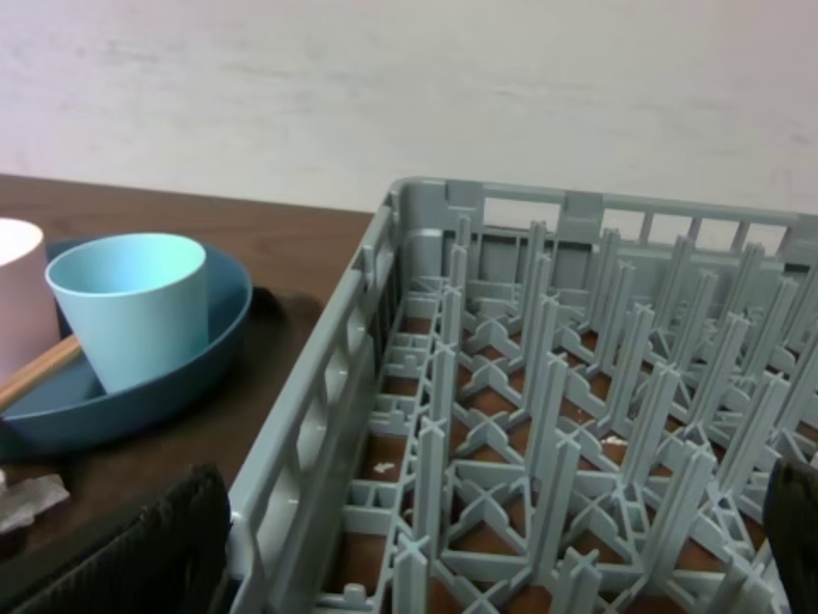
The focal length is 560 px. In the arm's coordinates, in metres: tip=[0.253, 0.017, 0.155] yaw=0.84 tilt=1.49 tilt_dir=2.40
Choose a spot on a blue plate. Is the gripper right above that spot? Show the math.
Blue plate: pixel (67, 417)
Where the gripper would land: below the image
Error right in the image ≈ -0.193 m
Error up in the image ≈ 0.134 m
Image right, in the arm's axes = (cos(yaw), sin(yaw)) = (cos(0.84), sin(0.84)) = (0.667, 0.745)
Image up, in the arm's axes = (-sin(yaw), cos(yaw)) = (-0.745, 0.667)
Move = error right × image right + error up × image up = -0.193 × (0.667, 0.745) + 0.134 × (-0.745, 0.667) = (-0.229, -0.054) m
Target = tip + move = (0.253, 0.017) + (-0.229, -0.054) = (0.024, -0.037) m
Length of the move = √((-0.229)² + (-0.054)²) = 0.235 m
Lined up (within 0.02 m)? 0.235 ≥ 0.02, so no
